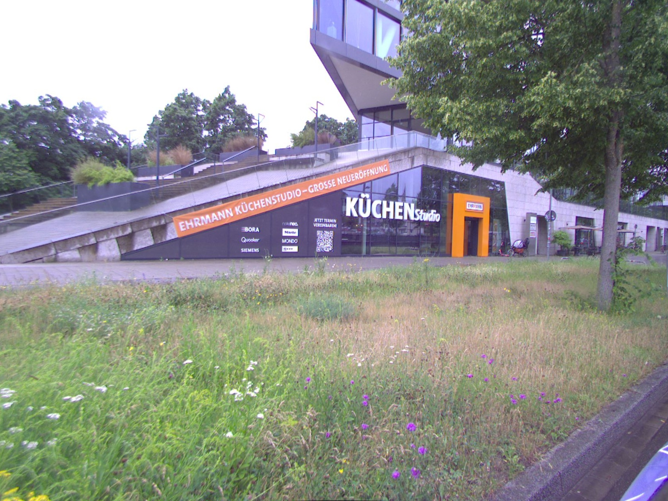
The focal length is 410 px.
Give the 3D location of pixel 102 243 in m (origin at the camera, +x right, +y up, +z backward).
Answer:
(-8.18, 0.24, -14.81)

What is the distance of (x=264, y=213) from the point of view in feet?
60.6

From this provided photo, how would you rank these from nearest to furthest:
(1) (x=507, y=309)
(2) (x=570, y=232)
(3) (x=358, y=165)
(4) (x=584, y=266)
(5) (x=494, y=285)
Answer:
(1) (x=507, y=309), (5) (x=494, y=285), (4) (x=584, y=266), (3) (x=358, y=165), (2) (x=570, y=232)

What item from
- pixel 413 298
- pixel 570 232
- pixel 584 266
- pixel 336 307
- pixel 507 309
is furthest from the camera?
pixel 570 232

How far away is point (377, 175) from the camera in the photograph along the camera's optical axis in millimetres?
22403

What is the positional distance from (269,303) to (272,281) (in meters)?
2.12

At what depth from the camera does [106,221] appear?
600 inches

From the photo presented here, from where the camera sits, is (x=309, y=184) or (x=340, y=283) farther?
(x=309, y=184)

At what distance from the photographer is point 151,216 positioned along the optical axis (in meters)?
15.7

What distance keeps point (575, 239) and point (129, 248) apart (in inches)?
1586

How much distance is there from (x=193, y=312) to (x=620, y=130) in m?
7.65

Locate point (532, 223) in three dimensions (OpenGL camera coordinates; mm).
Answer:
(15673, 2070, -32570)

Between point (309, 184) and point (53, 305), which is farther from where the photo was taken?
point (309, 184)

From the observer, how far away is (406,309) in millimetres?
6691

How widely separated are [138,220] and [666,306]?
51.5ft

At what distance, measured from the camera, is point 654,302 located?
8367mm

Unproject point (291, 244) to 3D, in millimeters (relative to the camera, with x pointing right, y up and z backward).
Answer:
(-1991, 287, -19406)

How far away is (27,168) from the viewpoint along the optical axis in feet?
109

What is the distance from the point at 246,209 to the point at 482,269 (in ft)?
33.0

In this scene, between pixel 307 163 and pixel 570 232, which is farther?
pixel 570 232

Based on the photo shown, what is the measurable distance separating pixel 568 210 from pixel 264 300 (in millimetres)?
39739

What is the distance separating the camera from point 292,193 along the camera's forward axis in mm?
19266

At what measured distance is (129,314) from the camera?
5134 millimetres
